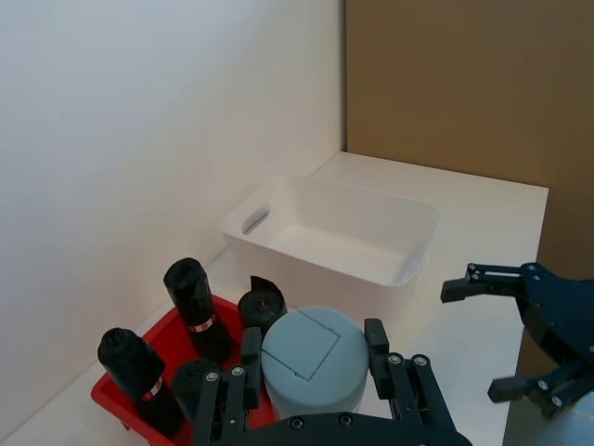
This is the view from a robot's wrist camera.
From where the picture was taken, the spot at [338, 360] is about 16.7 cm away.
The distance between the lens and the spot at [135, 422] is 36.5 cm.
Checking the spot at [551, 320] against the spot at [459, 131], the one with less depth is the spot at [551, 320].
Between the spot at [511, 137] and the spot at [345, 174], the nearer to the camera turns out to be the spot at [511, 137].
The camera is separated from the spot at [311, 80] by 81.1 cm.
